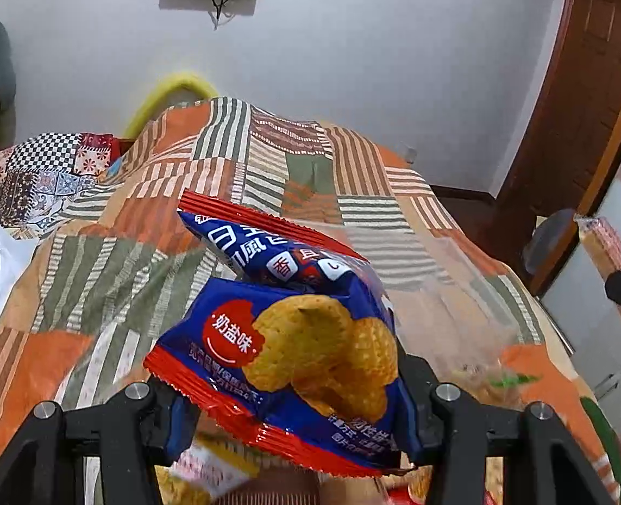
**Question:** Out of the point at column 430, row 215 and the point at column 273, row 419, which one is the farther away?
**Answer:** point at column 430, row 215

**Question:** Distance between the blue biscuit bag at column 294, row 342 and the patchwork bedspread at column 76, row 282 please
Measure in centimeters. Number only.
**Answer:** 31.6

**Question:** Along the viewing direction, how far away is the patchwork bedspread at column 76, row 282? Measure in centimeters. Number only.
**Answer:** 28.4

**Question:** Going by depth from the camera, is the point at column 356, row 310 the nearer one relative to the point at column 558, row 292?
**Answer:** Yes.

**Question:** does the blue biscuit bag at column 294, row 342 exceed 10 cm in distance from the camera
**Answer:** No.

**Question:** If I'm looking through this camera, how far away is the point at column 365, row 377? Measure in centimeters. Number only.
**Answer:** 7.9

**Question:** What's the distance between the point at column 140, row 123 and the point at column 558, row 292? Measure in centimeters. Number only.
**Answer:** 202.3

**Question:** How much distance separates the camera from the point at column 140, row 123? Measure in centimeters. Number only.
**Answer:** 130.9

